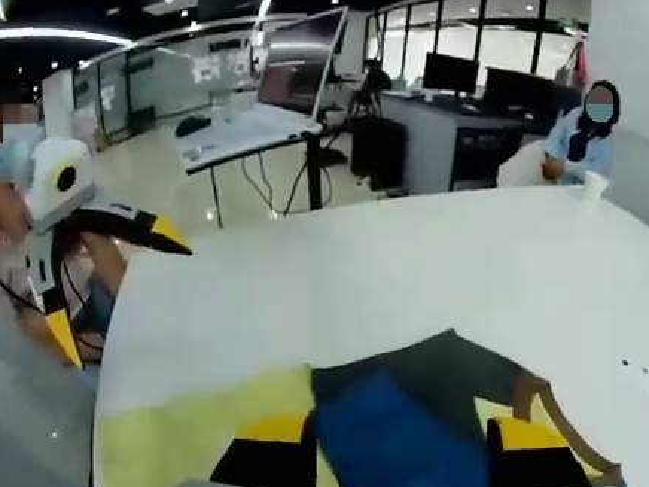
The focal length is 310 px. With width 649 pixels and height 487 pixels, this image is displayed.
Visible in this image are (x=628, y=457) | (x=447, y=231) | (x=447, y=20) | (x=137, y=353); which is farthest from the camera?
(x=447, y=20)

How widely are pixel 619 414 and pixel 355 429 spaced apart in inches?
10.71

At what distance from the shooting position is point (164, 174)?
347.1 cm

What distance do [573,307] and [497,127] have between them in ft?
6.373

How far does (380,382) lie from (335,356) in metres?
0.056

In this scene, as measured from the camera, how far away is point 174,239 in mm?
279

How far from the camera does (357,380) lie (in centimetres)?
25.5

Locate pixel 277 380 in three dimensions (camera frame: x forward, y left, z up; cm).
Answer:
(27.2, 4.8, -12.4)

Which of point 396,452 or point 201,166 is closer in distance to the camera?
point 396,452

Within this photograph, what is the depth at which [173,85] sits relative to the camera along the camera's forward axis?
5.252 metres

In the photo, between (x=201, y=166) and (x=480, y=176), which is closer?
(x=201, y=166)

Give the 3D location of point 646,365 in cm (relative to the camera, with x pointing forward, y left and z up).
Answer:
(20.7, -38.2, -14.4)

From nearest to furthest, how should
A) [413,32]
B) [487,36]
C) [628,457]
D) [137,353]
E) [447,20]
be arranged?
[628,457]
[137,353]
[487,36]
[447,20]
[413,32]

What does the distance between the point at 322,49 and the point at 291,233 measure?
351mm

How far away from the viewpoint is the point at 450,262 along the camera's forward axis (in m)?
0.414

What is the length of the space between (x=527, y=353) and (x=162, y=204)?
3.061 metres

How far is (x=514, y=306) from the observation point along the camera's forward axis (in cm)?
32.9

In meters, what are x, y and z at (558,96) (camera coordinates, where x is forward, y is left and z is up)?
(1.665, -1.631, 1.166)

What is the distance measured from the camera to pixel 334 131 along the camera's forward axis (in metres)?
4.042

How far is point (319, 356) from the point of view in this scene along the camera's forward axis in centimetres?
29.5

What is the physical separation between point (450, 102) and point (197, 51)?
17.579 ft

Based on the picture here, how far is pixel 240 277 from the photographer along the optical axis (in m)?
0.410

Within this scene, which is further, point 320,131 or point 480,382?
point 320,131
